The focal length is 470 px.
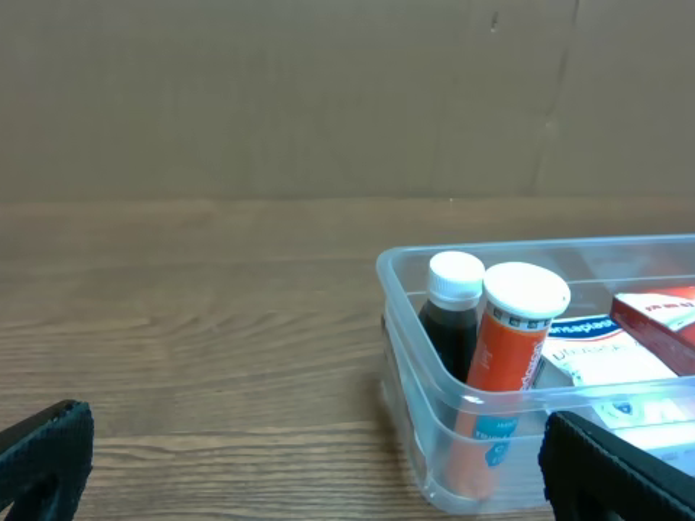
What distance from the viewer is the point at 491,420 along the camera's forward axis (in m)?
0.207

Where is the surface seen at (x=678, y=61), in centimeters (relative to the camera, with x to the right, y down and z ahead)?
(41.5, -25.1, 61.7)

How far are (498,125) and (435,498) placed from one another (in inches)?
19.46

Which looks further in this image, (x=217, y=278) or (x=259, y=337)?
(x=217, y=278)

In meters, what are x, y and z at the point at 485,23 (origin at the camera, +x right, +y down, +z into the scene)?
(0.160, -0.276, 0.558)

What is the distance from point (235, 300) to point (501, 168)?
41.8cm

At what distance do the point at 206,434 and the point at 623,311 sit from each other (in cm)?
30.0

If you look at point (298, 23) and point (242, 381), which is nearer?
point (242, 381)

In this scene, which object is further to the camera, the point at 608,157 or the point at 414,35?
the point at 608,157

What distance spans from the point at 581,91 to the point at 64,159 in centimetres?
65.2

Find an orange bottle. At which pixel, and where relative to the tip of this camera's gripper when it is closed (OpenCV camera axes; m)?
[511,361], offset (0.077, 0.009, 0.109)

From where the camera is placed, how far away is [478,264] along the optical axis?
260mm

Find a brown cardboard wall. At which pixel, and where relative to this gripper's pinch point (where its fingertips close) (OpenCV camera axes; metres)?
(213, 100), offset (-0.152, -0.223, 0.451)

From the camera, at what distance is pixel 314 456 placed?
28.1 cm

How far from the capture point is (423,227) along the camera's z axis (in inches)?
22.25

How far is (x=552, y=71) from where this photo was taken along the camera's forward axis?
59.7cm

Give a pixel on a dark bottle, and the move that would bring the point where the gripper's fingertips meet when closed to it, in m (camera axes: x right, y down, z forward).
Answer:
(448,322), offset (0.061, -0.001, 0.164)

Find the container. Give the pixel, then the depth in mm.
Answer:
[400, 295], 258 mm

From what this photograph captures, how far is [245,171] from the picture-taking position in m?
0.594

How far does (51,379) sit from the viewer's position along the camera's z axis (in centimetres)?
31.4

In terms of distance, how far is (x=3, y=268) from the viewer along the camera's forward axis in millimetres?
431
